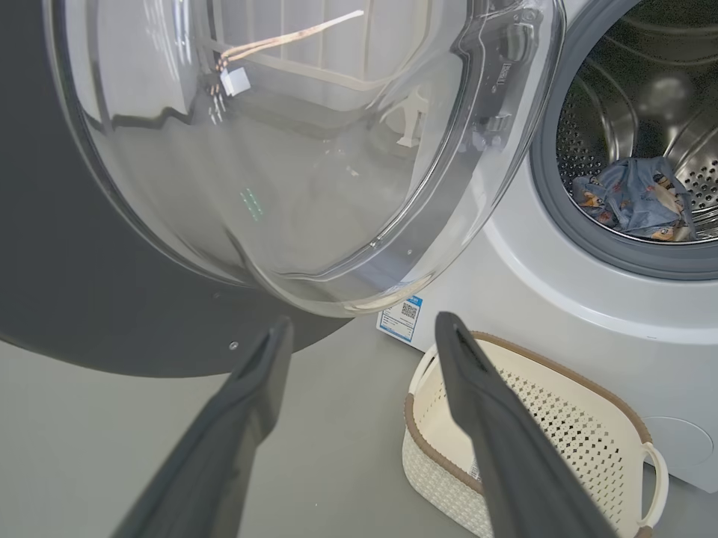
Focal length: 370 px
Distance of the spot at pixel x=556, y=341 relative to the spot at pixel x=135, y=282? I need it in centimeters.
51.8 centimeters.
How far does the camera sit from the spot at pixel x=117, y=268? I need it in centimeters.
17.0 centimeters.
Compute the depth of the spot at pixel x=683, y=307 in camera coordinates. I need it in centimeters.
41.0 centimeters.
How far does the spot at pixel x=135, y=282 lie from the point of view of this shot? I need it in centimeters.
17.8 centimeters.
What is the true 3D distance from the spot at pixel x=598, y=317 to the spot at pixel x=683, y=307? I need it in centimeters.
9.3 centimeters.
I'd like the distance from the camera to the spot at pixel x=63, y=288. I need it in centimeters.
15.9 centimeters.
